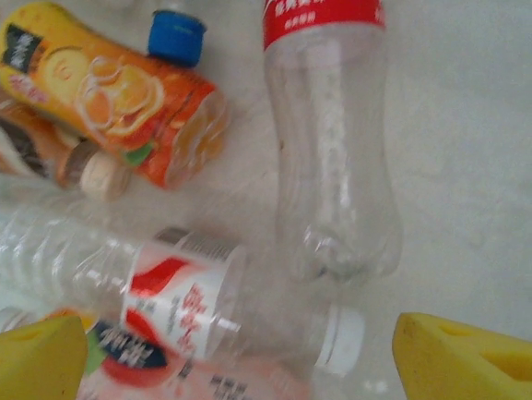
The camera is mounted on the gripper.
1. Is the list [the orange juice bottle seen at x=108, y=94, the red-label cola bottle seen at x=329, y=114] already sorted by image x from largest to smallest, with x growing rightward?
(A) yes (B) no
(B)
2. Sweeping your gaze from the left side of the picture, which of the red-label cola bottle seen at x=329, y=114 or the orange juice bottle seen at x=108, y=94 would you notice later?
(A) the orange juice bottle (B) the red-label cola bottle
(B)
